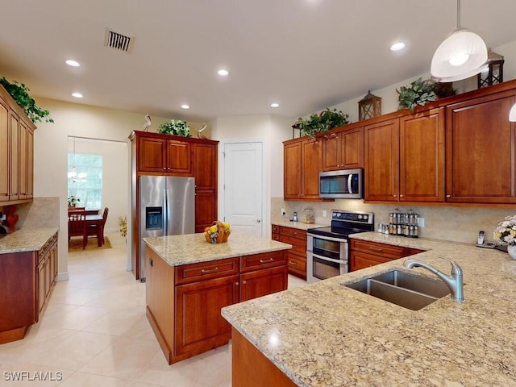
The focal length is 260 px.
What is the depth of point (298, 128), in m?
4.87
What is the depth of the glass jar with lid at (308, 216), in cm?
468.4
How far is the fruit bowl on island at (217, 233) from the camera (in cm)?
266.0
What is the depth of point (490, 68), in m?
2.50
